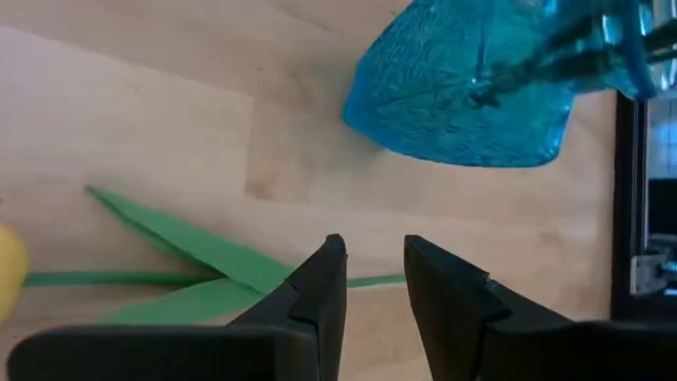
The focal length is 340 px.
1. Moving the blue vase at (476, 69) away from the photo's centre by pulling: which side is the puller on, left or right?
right
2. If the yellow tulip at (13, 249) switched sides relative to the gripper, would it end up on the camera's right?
yes
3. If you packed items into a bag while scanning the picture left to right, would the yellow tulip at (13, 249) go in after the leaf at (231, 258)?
no
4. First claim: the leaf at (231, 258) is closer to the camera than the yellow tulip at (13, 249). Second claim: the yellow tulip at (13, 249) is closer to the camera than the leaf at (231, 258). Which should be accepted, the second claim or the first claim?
the second claim
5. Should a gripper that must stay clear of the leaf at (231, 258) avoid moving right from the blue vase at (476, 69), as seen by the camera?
no
